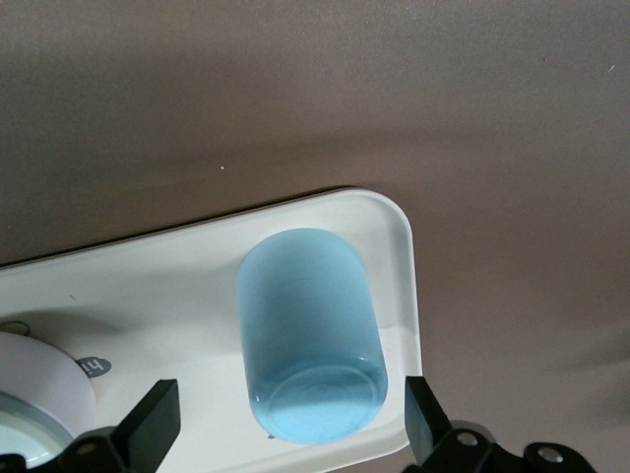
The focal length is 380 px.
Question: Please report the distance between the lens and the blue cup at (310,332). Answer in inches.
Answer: approx. 5.7 in

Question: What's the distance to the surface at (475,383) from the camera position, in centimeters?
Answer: approx. 29.0 cm

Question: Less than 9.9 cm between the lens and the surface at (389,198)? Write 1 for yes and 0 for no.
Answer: 0

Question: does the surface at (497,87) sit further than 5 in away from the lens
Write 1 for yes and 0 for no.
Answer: 1

